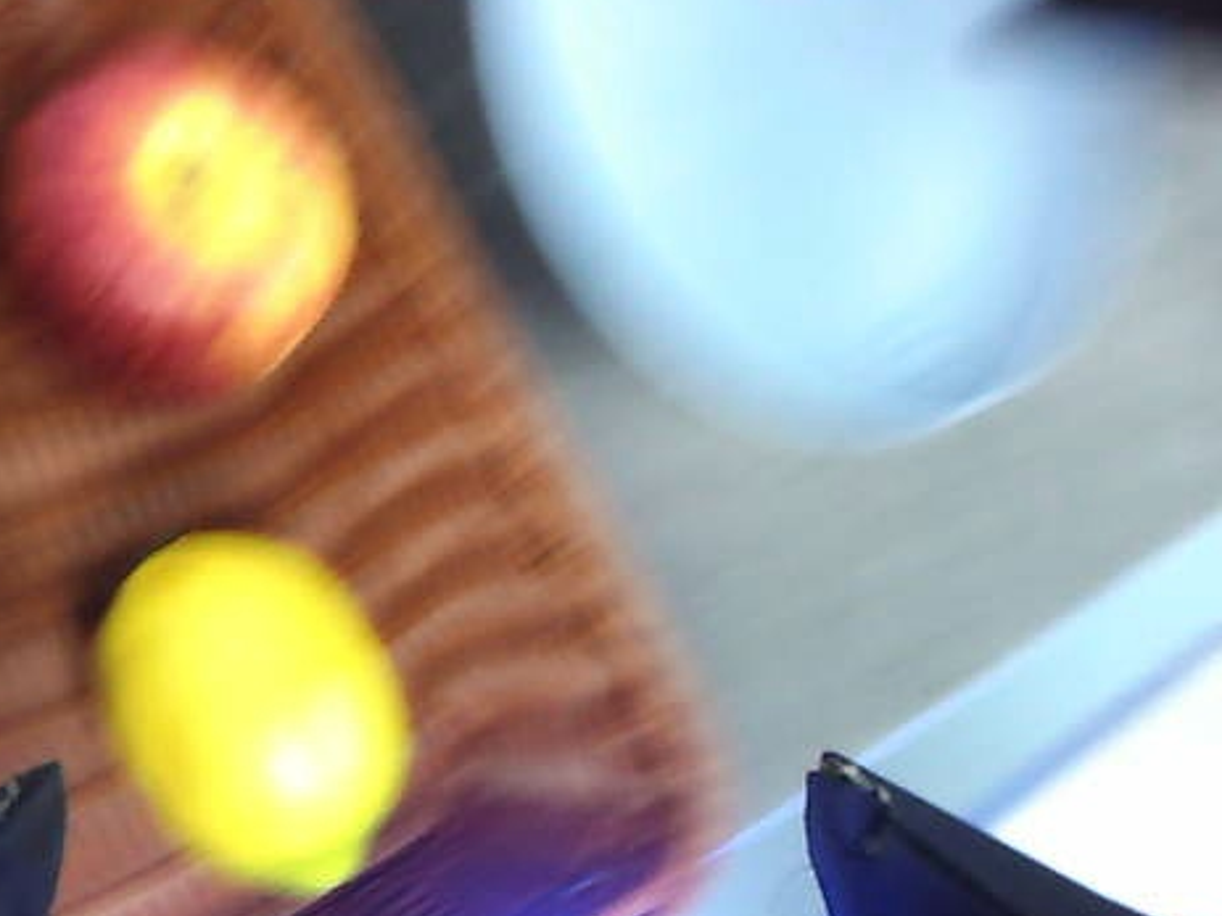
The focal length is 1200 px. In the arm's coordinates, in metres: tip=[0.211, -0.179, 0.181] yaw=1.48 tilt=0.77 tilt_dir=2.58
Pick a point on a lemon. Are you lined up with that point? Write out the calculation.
Lemon: at (252, 708)
Spot straight below the gripper: (206, 862)
Error right in the image ≈ 0.005 m
Error up in the image ≈ 0.028 m
Image right, in the arm's axes = (cos(yaw), sin(yaw)) = (cos(1.48), sin(1.48)) = (0.091, 0.996)
Image up, in the arm's axes = (-sin(yaw), cos(yaw)) = (-0.996, 0.091)
Move = error right * image right + error up * image up = 0.005 * (0.091, 0.996) + 0.028 * (-0.996, 0.091) = (-0.027, 0.008) m
New position = tip + move = (0.211, -0.179) + (-0.027, 0.008) = (0.184, -0.171) m
Distance to move = sqrt((-0.027)^2 + 0.008^2) = 0.028 m
Lined up (within 0.02 m)? 0.028 >= 0.02, so no
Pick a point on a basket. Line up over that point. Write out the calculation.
Basket: at (450, 584)
Spot straight below the gripper: (206, 862)
Error right in the image ≈ 0.066 m
Error up in the image ≈ 0.071 m
Image right, in the arm's axes = (cos(yaw), sin(yaw)) = (cos(1.48), sin(1.48)) = (0.091, 0.996)
Image up, in the arm's axes = (-sin(yaw), cos(yaw)) = (-0.996, 0.091)
Move = error right * image right + error up * image up = 0.066 * (0.091, 0.996) + 0.071 * (-0.996, 0.091) = (-0.065, 0.072) m
New position = tip + move = (0.211, -0.179) + (-0.065, 0.072) = (0.146, -0.107) m
Distance to move = sqrt((-0.065)^2 + 0.072^2) = 0.097 m
Already lined up (within 0.02 m)? 0.097 >= 0.02, so no
